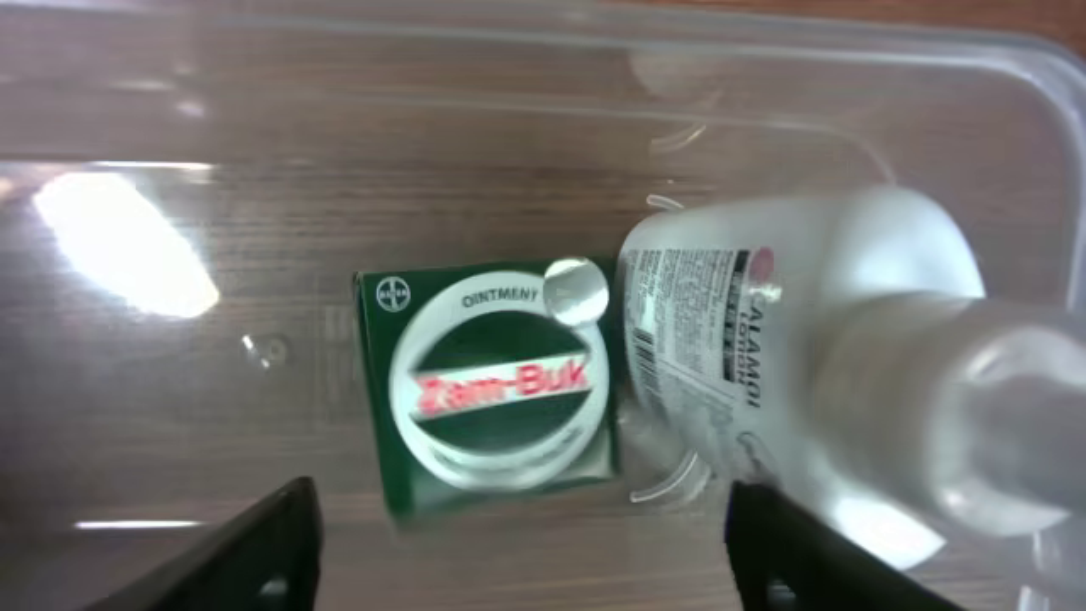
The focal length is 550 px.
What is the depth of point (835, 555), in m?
0.066
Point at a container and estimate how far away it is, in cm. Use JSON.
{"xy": [336, 138], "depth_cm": 16.4}
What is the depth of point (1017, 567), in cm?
20.3
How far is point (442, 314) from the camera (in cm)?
14.5
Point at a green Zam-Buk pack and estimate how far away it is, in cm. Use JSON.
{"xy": [487, 375], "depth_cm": 14.7}
